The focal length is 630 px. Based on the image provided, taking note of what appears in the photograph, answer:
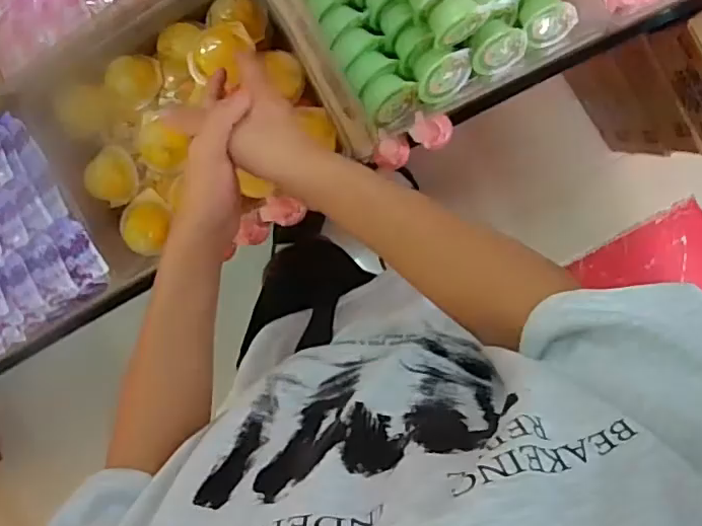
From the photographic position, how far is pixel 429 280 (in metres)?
0.451

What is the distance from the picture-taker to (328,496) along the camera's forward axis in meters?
0.280

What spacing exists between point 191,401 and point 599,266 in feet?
4.133

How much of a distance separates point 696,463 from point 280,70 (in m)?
0.541

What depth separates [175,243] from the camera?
0.450 meters

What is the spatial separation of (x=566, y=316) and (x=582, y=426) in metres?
0.123

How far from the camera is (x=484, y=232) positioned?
45.1 centimetres

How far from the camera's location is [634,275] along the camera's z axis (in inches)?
57.80

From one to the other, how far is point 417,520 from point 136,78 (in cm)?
59.4

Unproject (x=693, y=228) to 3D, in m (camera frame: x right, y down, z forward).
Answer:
(0.914, -0.102, 1.478)

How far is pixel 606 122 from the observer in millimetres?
1295

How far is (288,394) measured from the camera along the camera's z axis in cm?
43.4

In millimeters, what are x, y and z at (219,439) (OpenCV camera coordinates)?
(-82, 113, 381)

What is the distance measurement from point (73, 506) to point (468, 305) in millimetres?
317

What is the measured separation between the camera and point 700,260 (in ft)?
4.900

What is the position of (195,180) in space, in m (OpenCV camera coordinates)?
(-0.114, -0.062, 0.449)

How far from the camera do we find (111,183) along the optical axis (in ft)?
2.221
